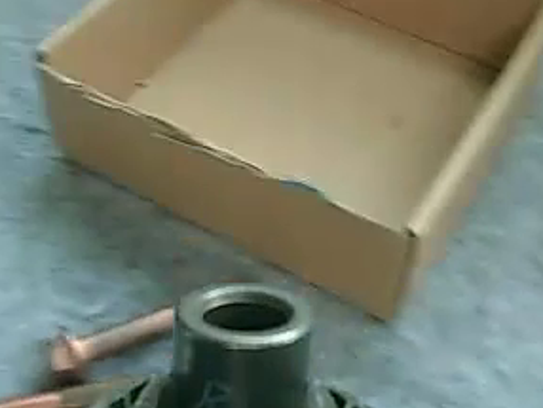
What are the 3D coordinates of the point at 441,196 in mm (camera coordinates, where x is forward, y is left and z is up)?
(270, -54, 2)

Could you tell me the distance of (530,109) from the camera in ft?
1.227

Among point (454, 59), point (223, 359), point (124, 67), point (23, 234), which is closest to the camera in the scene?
point (223, 359)

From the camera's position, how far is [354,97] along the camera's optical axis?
371 mm

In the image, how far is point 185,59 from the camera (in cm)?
38.2

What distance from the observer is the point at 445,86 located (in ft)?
1.239

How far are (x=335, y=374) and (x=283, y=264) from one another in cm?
4.6

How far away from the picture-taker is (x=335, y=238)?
28.0 cm

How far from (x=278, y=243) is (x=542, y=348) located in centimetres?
9.9

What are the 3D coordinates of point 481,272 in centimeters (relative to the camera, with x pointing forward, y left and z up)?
(31.6, -7.8, -2.5)

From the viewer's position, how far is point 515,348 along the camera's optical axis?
0.295 metres

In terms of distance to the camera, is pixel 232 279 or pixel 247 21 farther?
pixel 247 21

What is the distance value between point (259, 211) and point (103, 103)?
2.55 inches

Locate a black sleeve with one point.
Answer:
[245, 333]

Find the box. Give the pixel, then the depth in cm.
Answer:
[226, 207], 30.2 cm

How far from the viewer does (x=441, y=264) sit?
317 mm

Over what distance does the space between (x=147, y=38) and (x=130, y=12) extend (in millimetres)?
21

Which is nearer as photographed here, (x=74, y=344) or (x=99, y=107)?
(x=74, y=344)

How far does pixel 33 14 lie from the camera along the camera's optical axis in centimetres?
40.2
